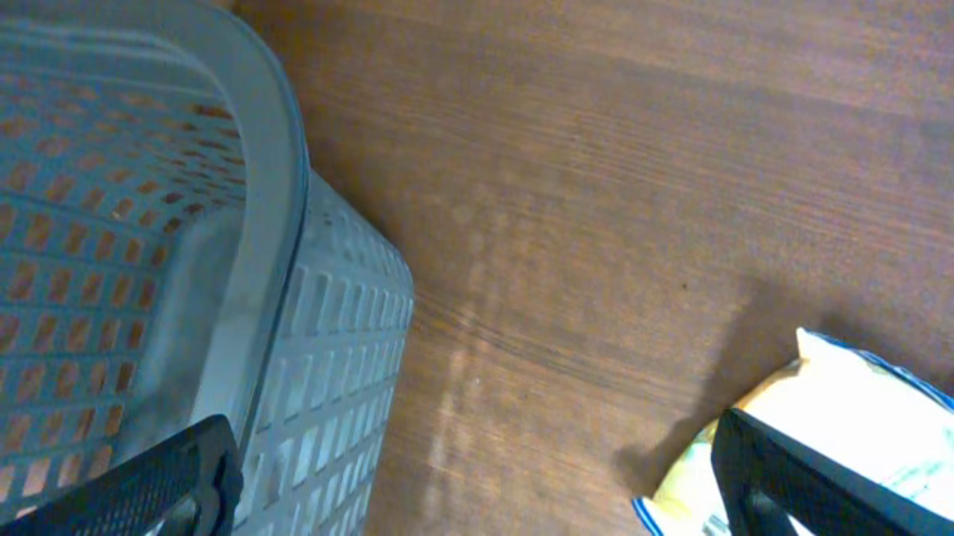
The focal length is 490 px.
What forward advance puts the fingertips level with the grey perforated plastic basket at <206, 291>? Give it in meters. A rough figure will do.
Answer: 0.31 meters forward.
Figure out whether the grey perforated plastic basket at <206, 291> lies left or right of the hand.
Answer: Looks like left.
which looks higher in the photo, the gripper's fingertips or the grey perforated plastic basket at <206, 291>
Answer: In the photo, the grey perforated plastic basket at <206, 291> appears higher than the gripper's fingertips.
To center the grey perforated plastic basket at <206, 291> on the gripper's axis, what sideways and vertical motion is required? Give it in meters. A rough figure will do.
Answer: You'd move 0.25 meters left and 0.14 meters down.
